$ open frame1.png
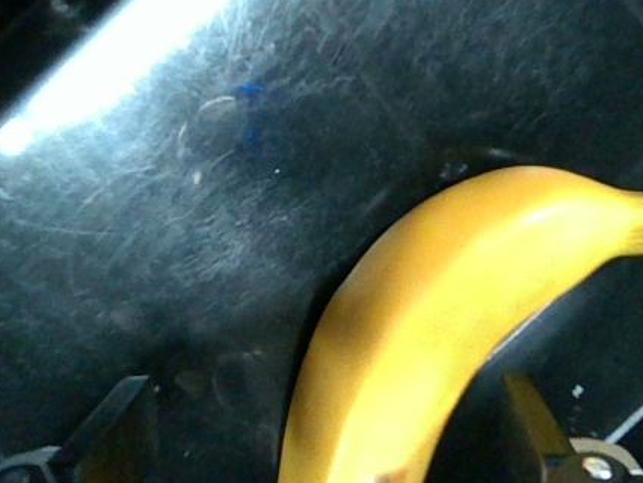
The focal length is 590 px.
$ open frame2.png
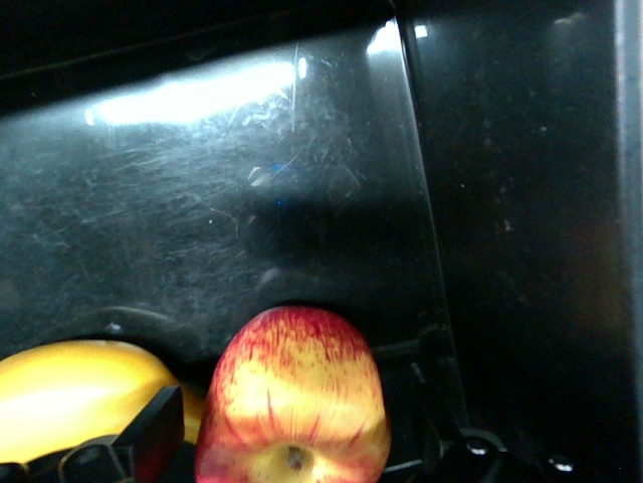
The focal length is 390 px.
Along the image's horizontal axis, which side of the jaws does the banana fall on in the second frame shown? left
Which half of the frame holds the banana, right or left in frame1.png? right
